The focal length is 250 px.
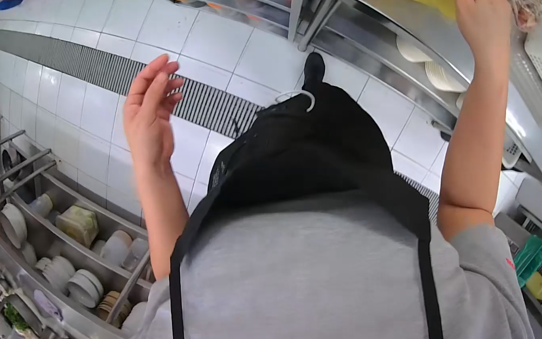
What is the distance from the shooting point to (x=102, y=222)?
1.15 metres

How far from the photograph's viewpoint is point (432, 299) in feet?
0.37

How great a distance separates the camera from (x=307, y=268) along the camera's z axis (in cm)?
15.9

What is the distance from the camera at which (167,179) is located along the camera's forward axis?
285 millimetres

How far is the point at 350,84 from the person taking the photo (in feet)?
3.54

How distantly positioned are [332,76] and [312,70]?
0.331ft

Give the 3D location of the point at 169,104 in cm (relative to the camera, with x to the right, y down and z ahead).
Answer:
(-13.0, -8.2, 28.7)

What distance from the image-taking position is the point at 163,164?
27.3cm

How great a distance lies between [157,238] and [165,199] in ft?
0.18

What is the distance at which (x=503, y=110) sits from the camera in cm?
16.3

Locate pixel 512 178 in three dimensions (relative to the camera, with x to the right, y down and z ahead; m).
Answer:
(1.815, 0.044, 1.192)

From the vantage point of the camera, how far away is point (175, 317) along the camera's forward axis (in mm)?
141

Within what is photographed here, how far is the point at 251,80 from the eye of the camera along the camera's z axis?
112.0 cm

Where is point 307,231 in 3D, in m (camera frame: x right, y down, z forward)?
(0.027, 0.047, 0.180)
